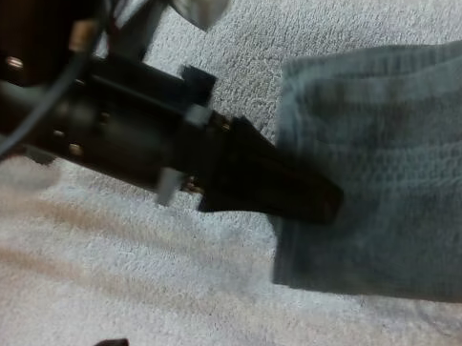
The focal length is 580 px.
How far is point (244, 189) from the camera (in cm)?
28.6
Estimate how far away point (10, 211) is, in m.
0.505
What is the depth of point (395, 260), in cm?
32.2
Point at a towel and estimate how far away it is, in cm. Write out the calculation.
Pixel: (426, 168)
Edges: (400, 296), (410, 45)
Size in pixels = √((410 − 400)² + (296 − 45)²) = 251 px
Physical size ≈ 14.9 cm
Distance from the camera = focal length × physical size ÷ size in pixels = 580 × 14.9 ÷ 251 = 34.4 cm
